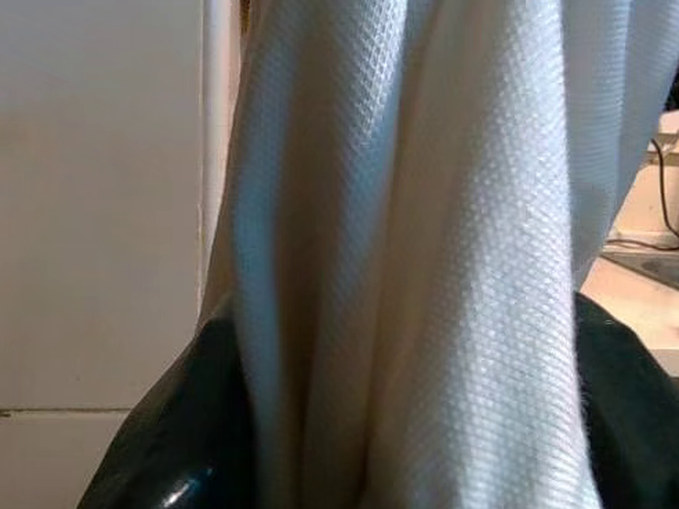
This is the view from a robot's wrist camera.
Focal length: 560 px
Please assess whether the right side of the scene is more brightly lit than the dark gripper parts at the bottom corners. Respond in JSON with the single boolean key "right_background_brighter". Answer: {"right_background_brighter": true}
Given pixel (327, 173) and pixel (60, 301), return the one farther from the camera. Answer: Pixel (60, 301) is farther.
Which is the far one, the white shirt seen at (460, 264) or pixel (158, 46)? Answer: I think pixel (158, 46).
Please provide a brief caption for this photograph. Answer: Close-up of draped, textured fabric
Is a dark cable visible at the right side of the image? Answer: Yes, a dark cable is visible at the right side.
